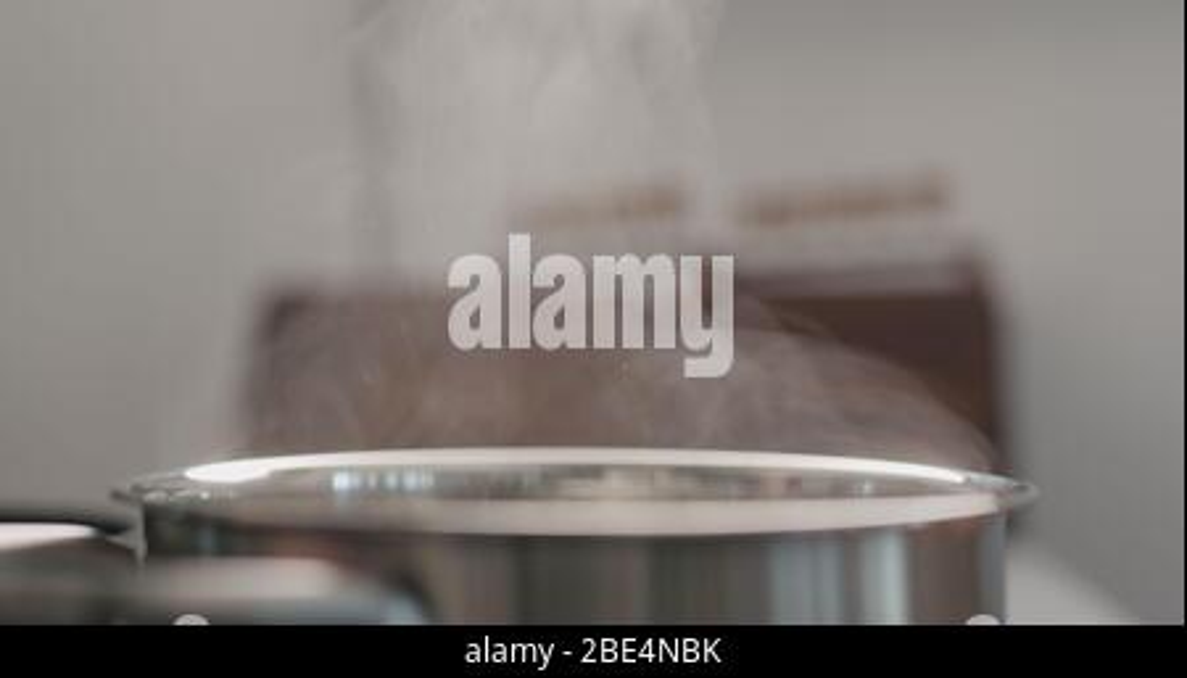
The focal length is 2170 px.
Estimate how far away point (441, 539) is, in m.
0.488
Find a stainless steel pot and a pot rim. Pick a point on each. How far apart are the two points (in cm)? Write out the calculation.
Stainless steel pot: pixel (610, 528), depth ≈ 48.9 cm
Pot rim: pixel (565, 510), depth ≈ 48.9 cm
Difference across the image ≈ 1.1 cm
Depth difference = 48.9 - 48.9 = 0.0 cm
Total distance = √(difference across the image² + depth difference²) = √(1.1² + 0.0²) = 1.1 cm
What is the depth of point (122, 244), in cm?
64.5
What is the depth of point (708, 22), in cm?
65.5
